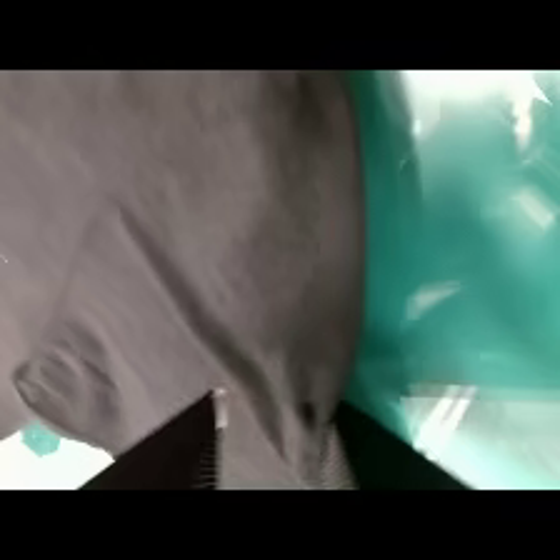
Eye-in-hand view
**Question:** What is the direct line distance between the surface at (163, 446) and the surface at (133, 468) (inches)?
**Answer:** About 0.5 in.

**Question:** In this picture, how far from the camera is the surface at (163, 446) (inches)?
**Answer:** About 4.9 in.

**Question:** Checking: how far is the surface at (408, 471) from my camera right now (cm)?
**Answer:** About 11.1 cm.

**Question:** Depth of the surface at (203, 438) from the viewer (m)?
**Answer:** About 0.138 m.

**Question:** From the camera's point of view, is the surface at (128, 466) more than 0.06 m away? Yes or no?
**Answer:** Yes.

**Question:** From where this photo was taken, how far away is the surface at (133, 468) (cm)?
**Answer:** About 11.5 cm.

